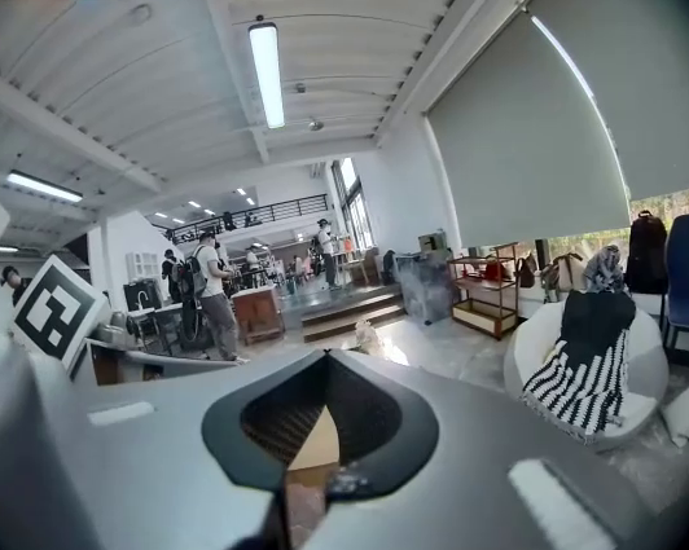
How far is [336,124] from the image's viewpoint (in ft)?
7.46

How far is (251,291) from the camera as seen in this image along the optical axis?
8.313 ft

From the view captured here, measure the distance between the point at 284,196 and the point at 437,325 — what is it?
392.8cm

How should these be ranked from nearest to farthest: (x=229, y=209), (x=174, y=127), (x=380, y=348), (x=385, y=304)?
(x=380, y=348) → (x=174, y=127) → (x=385, y=304) → (x=229, y=209)

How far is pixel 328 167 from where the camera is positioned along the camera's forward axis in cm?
407.5

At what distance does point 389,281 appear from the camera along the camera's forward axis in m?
3.48

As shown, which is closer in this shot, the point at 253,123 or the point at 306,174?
the point at 253,123

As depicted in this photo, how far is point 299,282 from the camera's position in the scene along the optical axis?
14.084 ft

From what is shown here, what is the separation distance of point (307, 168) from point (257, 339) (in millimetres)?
3781

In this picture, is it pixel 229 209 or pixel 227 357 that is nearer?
pixel 227 357

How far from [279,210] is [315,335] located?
9.892ft

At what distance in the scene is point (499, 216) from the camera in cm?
156.9

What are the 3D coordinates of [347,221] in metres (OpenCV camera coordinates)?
(0.083, -1.212, 4.344)

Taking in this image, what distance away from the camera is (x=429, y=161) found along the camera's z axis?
2034mm

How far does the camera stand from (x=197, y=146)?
1.81 m

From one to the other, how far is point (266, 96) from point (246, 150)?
1.37 meters

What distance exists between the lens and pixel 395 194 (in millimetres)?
2975

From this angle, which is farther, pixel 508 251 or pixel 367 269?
pixel 367 269

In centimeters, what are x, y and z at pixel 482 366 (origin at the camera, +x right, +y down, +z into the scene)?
(98.0, 66.8, 119.7)

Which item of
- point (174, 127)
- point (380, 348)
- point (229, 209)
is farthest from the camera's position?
point (229, 209)

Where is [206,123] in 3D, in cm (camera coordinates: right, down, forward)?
(-154.8, -169.1, 149.9)

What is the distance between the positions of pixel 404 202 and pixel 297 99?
6.716 ft

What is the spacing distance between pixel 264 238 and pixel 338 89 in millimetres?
3319
